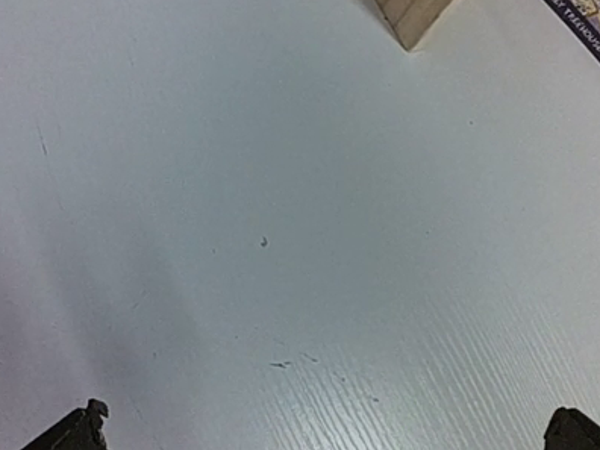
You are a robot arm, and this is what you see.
Q1. How far is point x=214, y=118 from where the picture was taken? Report lengths in mm.
A1. 274 mm

Q2. Any idea how far point x=587, y=321 is from point x=296, y=167? Report lengths in mm.
A2. 218 mm

Q3. What depth would a depth sensor at the camera report for point x=296, y=167? Report lengths in mm.
A3. 279 mm

Q4. For my depth test, please say which of point x=70, y=50 and point x=587, y=321 is the farther object.
A4. Point x=587, y=321

